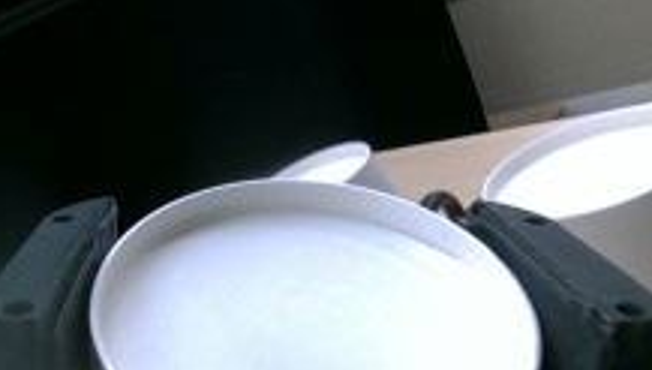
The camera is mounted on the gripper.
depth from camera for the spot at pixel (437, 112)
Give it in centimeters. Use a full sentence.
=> The spot at pixel (437, 112) sits 151cm from the camera.
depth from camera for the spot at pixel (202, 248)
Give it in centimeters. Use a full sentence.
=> The spot at pixel (202, 248) sits 9cm from the camera.
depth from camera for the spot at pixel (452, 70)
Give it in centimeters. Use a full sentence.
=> The spot at pixel (452, 70) sits 148cm from the camera.
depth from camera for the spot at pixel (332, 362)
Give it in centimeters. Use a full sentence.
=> The spot at pixel (332, 362) sits 8cm from the camera.
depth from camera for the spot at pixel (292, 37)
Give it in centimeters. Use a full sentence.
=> The spot at pixel (292, 37) sits 153cm from the camera.
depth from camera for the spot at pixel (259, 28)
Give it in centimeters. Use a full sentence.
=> The spot at pixel (259, 28) sits 153cm from the camera.
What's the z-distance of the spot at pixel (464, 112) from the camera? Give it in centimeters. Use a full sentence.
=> In camera coordinates, the spot at pixel (464, 112) has a depth of 152cm.
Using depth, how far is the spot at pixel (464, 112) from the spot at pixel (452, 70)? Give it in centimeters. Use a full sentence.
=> The distance of the spot at pixel (464, 112) from the spot at pixel (452, 70) is about 10cm.
